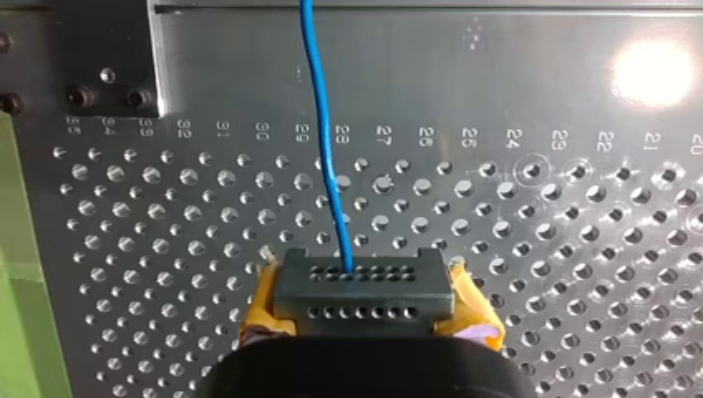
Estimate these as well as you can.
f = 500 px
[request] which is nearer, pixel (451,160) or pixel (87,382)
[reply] Pixel (451,160)
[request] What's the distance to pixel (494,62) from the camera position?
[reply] 222 mm
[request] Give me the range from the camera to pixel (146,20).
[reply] 231 mm
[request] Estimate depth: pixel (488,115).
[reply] 230 mm
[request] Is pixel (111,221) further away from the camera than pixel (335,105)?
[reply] Yes
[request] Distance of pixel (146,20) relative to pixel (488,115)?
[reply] 163 mm
